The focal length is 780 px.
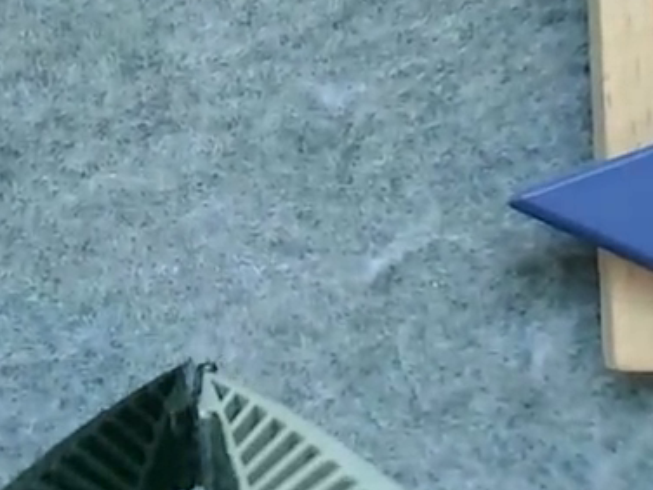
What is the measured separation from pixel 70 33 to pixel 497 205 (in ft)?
0.312

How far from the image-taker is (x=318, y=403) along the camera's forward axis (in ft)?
0.507

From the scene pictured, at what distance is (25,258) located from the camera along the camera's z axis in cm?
16.3

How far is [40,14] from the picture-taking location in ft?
0.542

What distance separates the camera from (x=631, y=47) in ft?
0.474

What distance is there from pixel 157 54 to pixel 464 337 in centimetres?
8.5

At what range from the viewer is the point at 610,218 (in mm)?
134

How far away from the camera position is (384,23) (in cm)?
15.8

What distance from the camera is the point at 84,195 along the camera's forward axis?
16.2cm

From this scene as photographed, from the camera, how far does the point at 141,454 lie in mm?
107

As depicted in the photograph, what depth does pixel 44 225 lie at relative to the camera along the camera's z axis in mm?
163

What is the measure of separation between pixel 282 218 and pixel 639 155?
0.210 ft

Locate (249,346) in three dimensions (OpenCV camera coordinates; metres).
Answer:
(-0.015, 0.020, 0.156)

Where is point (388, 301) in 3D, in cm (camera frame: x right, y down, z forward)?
(1.2, 1.1, 15.4)

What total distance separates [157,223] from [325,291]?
3.8 cm

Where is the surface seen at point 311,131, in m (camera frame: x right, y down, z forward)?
(-0.003, -0.023, 0.158)

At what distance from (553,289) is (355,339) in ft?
0.124

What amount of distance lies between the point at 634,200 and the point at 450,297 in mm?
37
